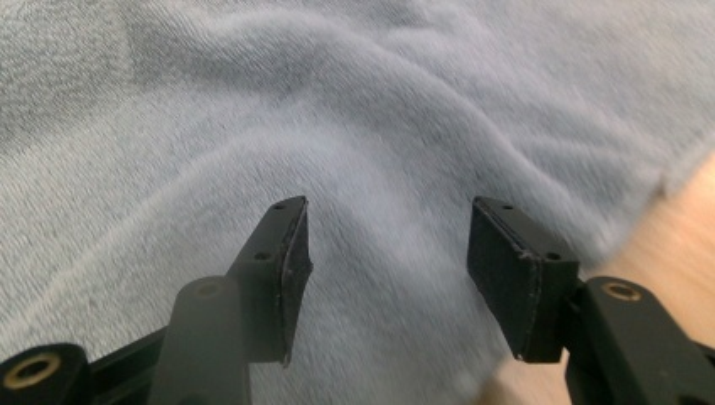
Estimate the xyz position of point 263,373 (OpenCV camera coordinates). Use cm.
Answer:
(-2.3, 4.3, 9.2)

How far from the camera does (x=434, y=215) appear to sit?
0.108 m

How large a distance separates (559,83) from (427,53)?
0.169 ft

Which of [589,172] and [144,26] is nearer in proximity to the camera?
[589,172]

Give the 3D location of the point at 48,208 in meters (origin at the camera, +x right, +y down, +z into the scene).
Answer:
(-0.103, 0.002, 0.122)

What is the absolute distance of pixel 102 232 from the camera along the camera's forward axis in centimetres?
11.4

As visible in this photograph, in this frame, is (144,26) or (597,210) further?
(144,26)

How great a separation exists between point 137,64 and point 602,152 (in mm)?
184

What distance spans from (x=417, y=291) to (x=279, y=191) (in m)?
0.053

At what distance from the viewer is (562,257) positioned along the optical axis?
68 mm

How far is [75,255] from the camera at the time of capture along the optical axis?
0.358 ft

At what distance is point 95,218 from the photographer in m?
0.118

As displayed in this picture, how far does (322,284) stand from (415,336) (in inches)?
1.08

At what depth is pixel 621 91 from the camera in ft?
0.441

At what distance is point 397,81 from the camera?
5.19 inches

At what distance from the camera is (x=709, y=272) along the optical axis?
0.395ft
